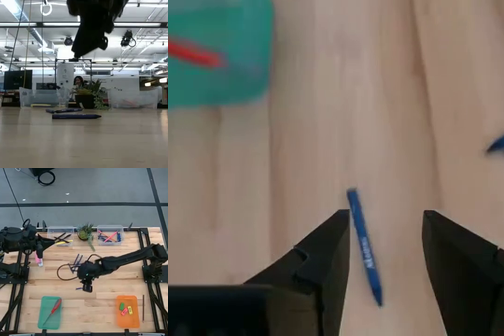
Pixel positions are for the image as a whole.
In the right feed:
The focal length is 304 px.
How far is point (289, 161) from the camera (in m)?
0.253
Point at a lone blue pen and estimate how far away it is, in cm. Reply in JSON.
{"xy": [363, 245], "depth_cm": 22.8}
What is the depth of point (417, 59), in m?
0.260
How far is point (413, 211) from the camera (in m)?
0.231
